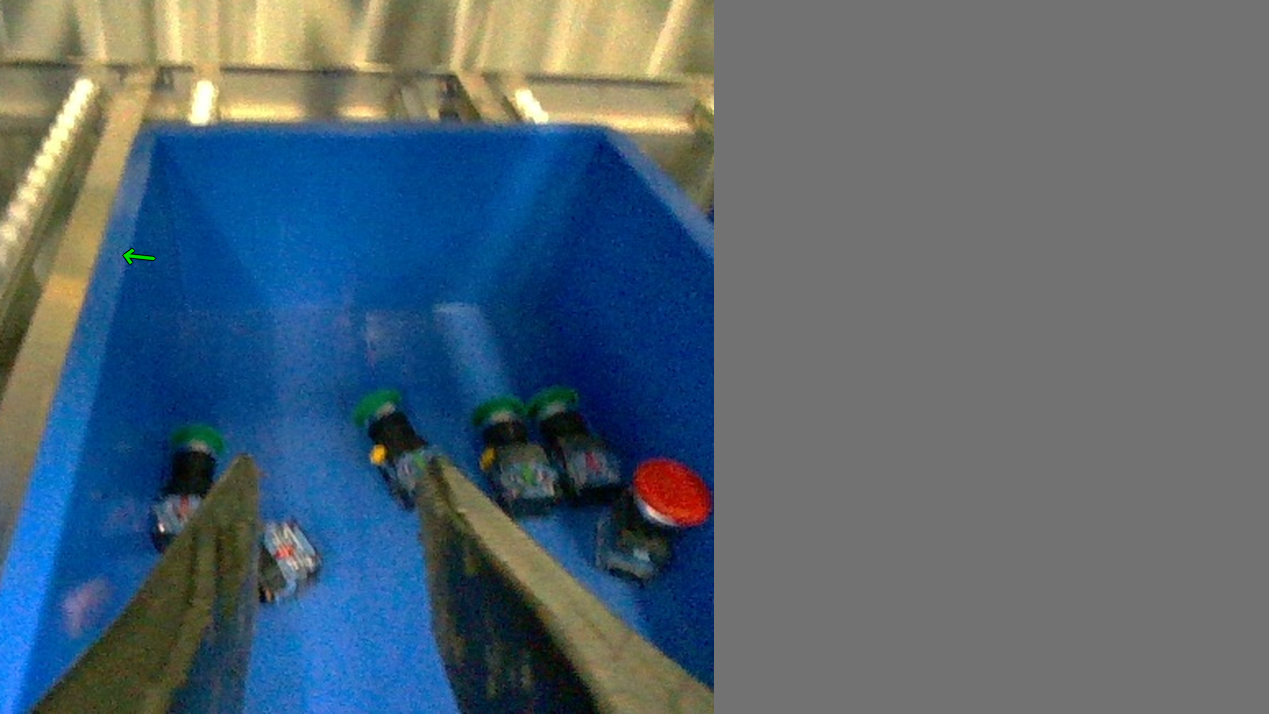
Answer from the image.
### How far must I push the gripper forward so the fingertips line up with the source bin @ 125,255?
260 millimeters

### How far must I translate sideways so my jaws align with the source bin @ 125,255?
Left by 89 millimeters

